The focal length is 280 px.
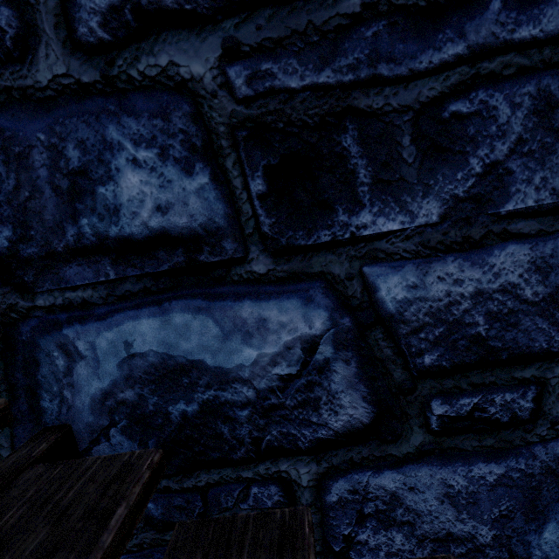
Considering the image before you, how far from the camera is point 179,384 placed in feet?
2.85

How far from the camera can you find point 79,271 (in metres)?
0.82

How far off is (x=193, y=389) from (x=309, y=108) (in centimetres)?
88

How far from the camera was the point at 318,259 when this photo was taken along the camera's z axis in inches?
31.4

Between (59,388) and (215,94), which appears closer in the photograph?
(215,94)

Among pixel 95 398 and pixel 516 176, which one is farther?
pixel 95 398

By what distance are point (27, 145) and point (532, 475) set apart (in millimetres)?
1797

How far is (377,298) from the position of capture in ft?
2.66

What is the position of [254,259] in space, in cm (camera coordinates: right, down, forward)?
(-7, -6, 80)

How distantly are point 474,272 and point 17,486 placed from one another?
125cm

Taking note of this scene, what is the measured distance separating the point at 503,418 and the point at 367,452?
1.40 feet

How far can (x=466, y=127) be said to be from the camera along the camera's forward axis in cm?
73

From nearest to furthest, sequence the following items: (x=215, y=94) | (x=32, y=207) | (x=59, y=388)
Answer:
(x=215, y=94) → (x=32, y=207) → (x=59, y=388)

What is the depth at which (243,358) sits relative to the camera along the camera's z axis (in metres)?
0.85

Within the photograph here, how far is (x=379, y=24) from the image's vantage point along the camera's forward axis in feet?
2.30

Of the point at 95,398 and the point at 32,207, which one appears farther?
the point at 95,398

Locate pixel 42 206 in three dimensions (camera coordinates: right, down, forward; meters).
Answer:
(-0.68, -0.21, 0.80)

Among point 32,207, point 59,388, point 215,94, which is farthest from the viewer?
point 59,388

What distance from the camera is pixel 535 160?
2.43 feet

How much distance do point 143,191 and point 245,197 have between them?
0.29 metres

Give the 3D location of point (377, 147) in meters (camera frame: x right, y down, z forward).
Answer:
(0.26, -0.35, 0.75)

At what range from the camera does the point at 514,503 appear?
2.96ft

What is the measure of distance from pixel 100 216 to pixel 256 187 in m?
0.45
